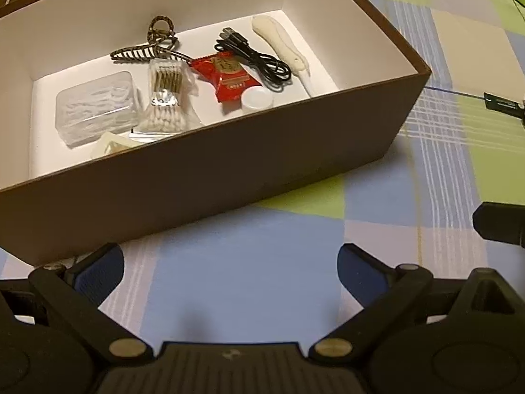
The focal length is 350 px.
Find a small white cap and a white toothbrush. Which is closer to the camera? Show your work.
Small white cap: pixel (257, 99), depth: about 28.8 cm
White toothbrush: pixel (265, 26), depth: about 38.7 cm
Depths: 28.8 < 38.7
Answer: small white cap
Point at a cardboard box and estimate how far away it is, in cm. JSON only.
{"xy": [61, 203], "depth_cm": 19.9}
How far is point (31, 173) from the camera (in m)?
0.31
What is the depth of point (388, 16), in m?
0.41
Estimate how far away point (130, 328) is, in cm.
23.8
